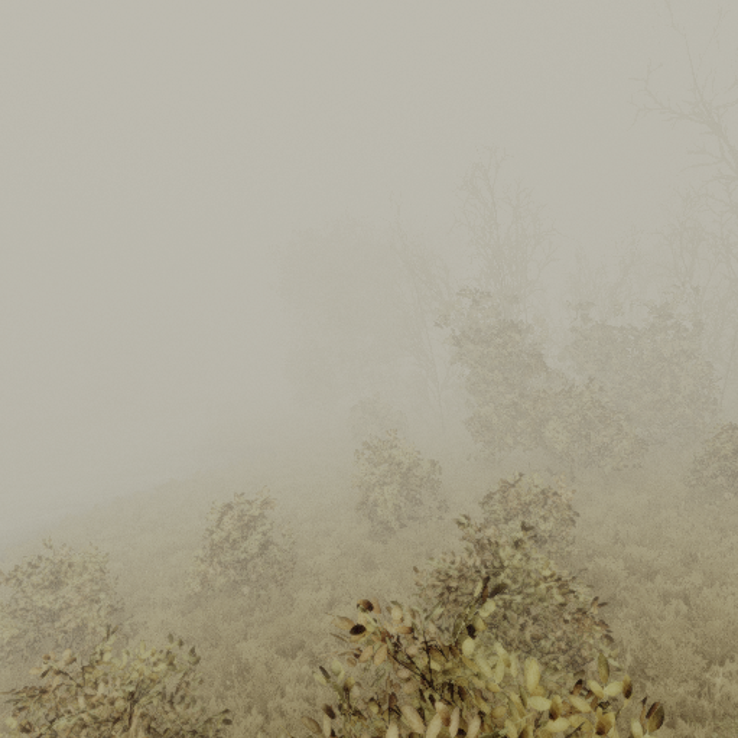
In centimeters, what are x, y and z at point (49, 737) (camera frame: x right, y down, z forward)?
(-289, 335, 408)

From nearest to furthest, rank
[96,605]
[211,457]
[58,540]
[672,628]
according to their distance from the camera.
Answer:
[672,628], [96,605], [58,540], [211,457]

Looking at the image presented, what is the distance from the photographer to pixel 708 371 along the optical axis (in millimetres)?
15312

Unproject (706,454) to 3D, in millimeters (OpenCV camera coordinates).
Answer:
(8517, 2176, 11090)

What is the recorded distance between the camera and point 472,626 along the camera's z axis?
2.85 metres

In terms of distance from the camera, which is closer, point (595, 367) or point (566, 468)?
point (566, 468)

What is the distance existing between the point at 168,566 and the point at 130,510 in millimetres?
6203

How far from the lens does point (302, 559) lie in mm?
10642

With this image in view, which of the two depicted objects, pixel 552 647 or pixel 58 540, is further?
pixel 58 540

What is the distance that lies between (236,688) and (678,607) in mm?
6883

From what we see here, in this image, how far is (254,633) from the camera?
803 cm

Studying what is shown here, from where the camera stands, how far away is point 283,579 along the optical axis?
918 cm

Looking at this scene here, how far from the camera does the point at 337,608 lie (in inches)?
307

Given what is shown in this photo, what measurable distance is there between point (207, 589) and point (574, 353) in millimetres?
14369

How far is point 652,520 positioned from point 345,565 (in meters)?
7.02

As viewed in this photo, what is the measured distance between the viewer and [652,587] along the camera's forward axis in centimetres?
757

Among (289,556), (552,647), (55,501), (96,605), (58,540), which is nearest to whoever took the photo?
(552,647)

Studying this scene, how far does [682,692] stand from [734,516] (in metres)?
6.41

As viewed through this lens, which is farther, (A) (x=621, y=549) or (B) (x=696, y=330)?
(B) (x=696, y=330)

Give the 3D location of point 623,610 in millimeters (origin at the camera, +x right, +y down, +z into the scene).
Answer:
(4230, 4028, 7187)

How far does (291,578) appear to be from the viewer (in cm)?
985
